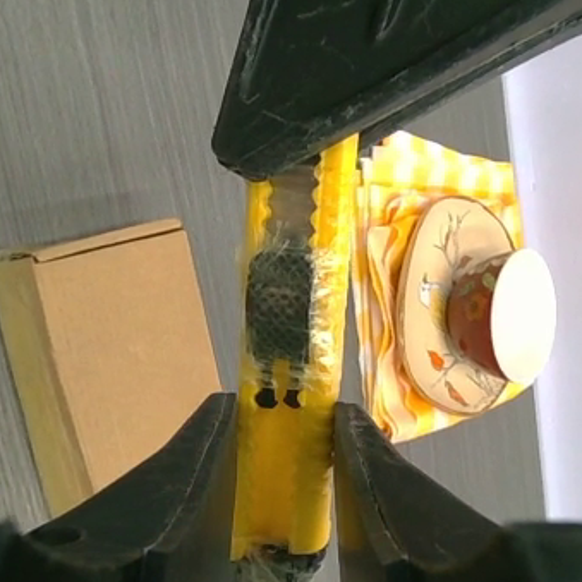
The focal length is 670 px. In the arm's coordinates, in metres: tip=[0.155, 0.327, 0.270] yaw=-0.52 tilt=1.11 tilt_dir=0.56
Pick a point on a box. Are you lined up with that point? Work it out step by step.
Box: at (100, 313)
Spot straight below the gripper: (283, 410)
Error right in the image ≈ 0.061 m (measured in the arm's xy plane; from this camera angle, the point appears left of the landing spot)
Error up in the image ≈ 0.033 m
Image right, in the arm's axes = (cos(yaw), sin(yaw)) = (cos(-0.52), sin(-0.52)) = (0.868, -0.497)
Image up, in the arm's axes = (-sin(yaw), cos(yaw)) = (0.497, 0.868)
Move = error right × image right + error up × image up = 0.061 × (0.868, -0.497) + 0.033 × (0.497, 0.868) = (0.069, -0.002) m
Target = tip + move = (0.155, 0.327) + (0.069, -0.002) = (0.224, 0.325) m
Length of the move = √(0.069² + (-0.002)²) = 0.069 m
Lined up (within 0.02 m)? 0.069 ≥ 0.02, so no
